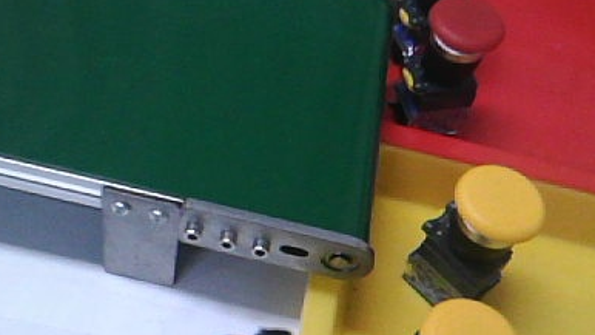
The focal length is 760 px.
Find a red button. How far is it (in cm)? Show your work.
Position in the image: (464, 22)
Opposite edges: (430, 24), (503, 24)
Size in the image = 503 - 430 = 73 px
Real size ≈ 3.6 cm
Distance = focal length × real size / size in the image = 760 × 3.6 / 73 = 37.5 cm
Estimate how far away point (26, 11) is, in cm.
35.2
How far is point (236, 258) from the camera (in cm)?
37.5
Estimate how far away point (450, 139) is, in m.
0.393
